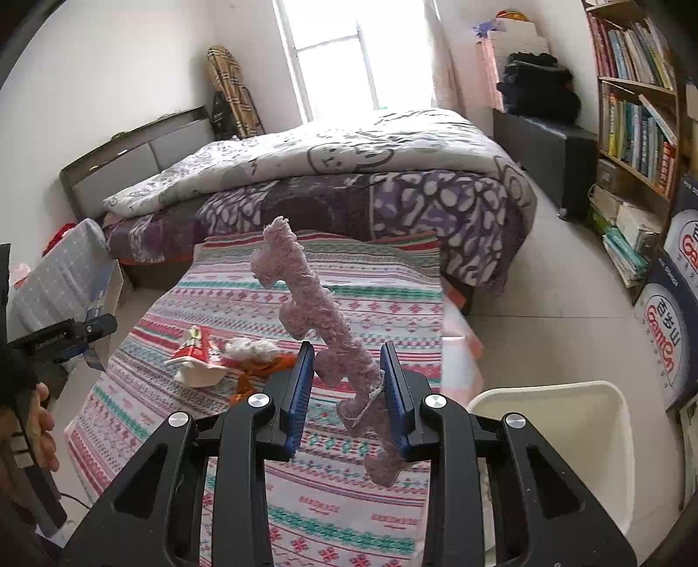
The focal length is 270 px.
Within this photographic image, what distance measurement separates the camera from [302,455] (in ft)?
0.759

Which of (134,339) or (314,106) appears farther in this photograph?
(314,106)

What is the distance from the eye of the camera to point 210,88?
73.70 inches

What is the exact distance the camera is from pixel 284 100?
219.9 centimetres

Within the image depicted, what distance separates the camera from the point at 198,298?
0.465 metres

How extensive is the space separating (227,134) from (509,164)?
246.8 cm

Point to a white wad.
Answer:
(251,348)

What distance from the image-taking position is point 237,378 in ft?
1.047

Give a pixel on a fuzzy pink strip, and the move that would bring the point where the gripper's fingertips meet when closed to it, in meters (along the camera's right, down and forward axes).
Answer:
(314, 318), offset (-0.018, -0.020, 0.003)

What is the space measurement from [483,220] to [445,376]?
306 mm

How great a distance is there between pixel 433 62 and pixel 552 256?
6.215 feet

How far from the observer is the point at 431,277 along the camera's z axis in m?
0.428

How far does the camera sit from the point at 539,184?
3.594ft

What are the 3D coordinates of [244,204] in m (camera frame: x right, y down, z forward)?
(-0.267, -0.206, 0.628)

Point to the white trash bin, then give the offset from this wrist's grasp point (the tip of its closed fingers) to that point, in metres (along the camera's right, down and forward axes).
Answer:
(567, 392), offset (0.245, 0.085, 0.081)

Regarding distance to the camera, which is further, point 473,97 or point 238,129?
point 238,129

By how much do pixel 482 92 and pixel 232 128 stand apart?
2282mm

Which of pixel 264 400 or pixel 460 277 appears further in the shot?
pixel 460 277

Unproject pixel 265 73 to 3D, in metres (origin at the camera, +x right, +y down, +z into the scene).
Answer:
(-0.858, -2.151, 2.012)

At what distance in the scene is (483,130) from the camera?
6.192 feet
